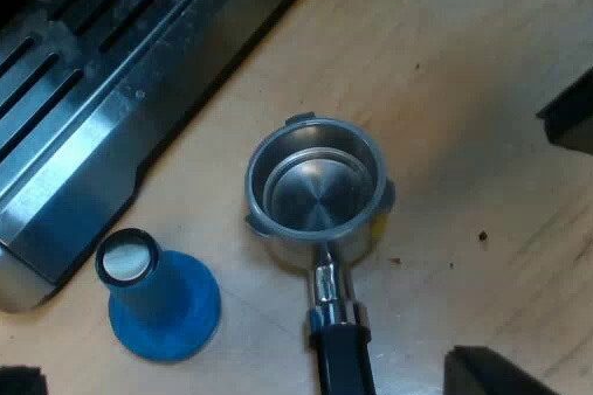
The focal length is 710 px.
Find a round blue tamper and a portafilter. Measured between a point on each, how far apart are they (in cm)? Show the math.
Round blue tamper: pixel (164, 305), depth ≈ 28.7 cm
Portafilter: pixel (319, 191), depth ≈ 31.6 cm
Gap in the image plane ≈ 8.3 cm
Depth gap = 31.6 − 28.7 = 2.9 cm
Distance = √(gap in the image plane² + depth gap²) = √(8.3² + 2.9²) = 8.8 cm
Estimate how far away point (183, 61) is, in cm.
31.8
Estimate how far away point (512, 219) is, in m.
0.318
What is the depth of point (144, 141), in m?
0.324
